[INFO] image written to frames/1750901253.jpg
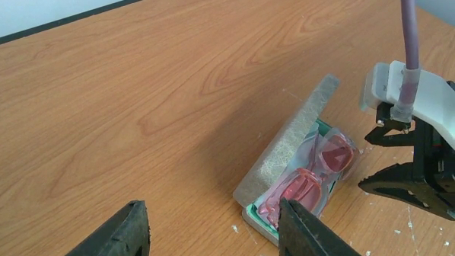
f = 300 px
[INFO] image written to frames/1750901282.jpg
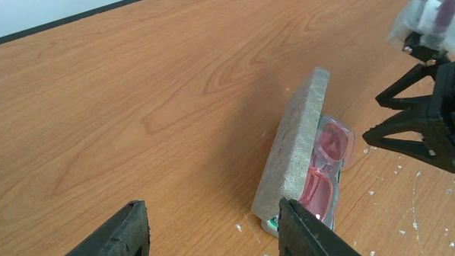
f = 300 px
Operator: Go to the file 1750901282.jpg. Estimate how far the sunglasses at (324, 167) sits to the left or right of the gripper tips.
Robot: 11.3 centimeters right
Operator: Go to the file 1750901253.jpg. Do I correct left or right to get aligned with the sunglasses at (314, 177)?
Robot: right
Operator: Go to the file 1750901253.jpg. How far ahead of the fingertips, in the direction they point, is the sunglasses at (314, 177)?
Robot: roughly 16.8 centimeters
